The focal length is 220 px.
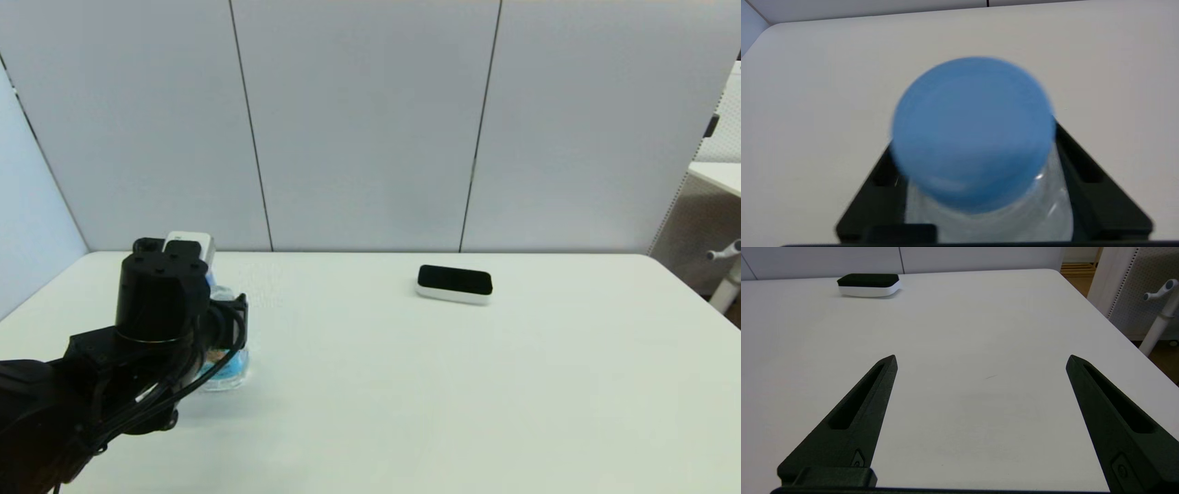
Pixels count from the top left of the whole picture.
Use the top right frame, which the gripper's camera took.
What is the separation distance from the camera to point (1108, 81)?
0.248 meters

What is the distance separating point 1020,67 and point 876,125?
0.622 feet

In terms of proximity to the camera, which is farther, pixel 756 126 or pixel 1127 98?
pixel 756 126

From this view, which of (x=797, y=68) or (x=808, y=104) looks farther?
(x=797, y=68)

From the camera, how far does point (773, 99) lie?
30.8 cm

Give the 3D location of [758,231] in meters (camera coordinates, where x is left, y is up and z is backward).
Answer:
(0.202, -0.103, -0.217)

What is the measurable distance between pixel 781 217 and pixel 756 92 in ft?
0.692

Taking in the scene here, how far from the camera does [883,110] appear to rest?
27.1 centimetres

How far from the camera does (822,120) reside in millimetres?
276

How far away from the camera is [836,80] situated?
30.9cm

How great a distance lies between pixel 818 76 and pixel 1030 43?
30.5 cm

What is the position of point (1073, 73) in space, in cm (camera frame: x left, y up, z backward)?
(-13.0, 6.2, -26.0)

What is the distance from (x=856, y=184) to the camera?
0.745 ft

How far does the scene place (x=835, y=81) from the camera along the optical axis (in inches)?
12.13

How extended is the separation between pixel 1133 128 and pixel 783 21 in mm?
568

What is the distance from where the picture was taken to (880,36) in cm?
34.7

